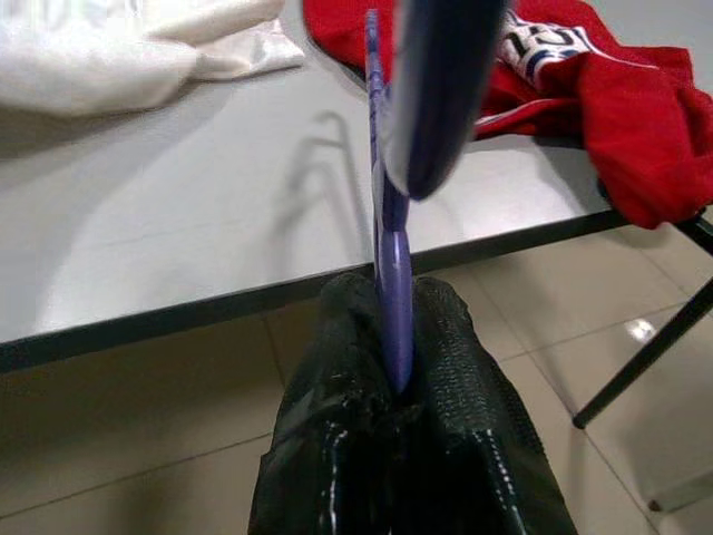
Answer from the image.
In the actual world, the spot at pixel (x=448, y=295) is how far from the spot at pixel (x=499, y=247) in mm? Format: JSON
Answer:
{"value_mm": 144}
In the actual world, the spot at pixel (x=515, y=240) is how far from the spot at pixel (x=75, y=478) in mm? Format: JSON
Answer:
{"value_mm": 890}
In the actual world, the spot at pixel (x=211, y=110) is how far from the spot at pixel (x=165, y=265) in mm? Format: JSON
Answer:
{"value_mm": 110}
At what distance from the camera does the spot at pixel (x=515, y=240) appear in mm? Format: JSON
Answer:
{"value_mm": 213}
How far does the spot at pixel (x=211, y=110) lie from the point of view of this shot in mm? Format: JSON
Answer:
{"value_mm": 247}
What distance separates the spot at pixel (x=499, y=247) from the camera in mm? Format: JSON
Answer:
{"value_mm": 213}
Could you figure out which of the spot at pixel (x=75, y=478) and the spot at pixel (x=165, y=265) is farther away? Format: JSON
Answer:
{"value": "spot at pixel (x=75, y=478)"}
